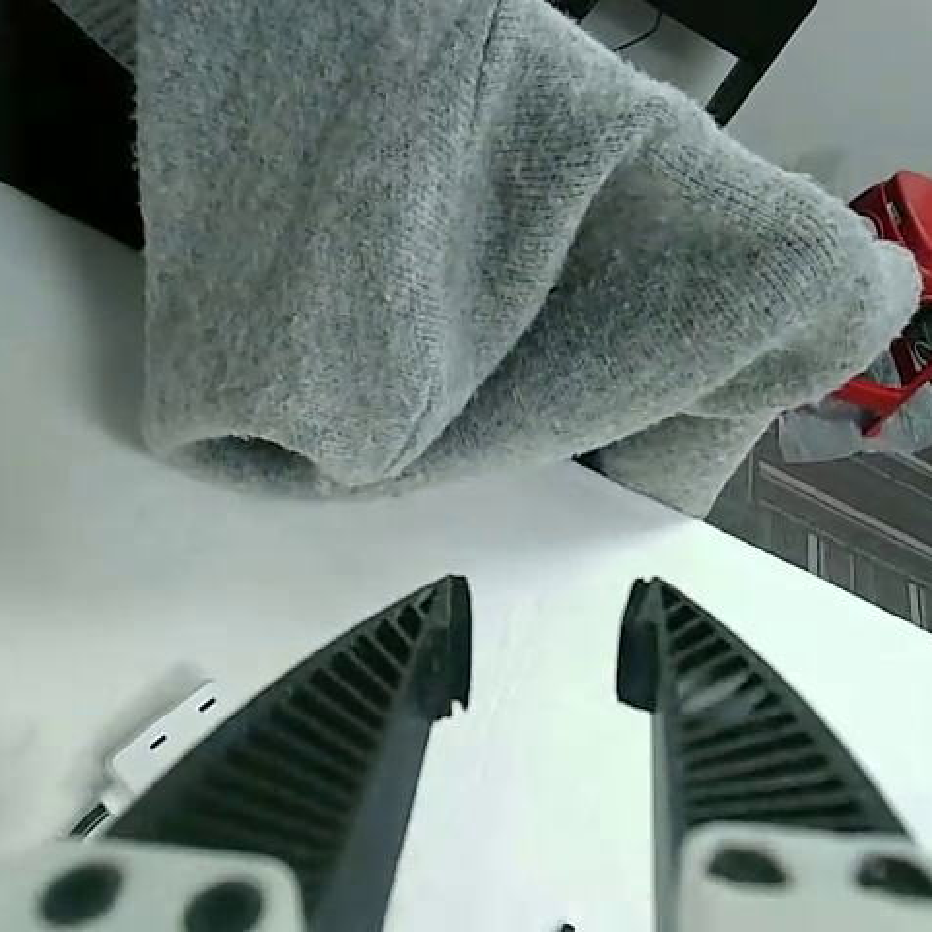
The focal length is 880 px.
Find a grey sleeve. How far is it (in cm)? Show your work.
Location: (470, 255)
Endpoints: (145, 236), (917, 271)
Apparent span = sqrt((917 - 145)**2 + (271 - 236)**2) = 773 px
True span ~ 25.7 cm
Depth = focal length * true span / apparent span = 880 * 25.7 / 773 = 29.3 cm
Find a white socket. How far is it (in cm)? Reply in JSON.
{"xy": [160, 746], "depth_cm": 35.5}
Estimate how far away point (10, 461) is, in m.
0.394
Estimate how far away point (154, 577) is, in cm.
39.1
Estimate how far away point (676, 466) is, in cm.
44.6
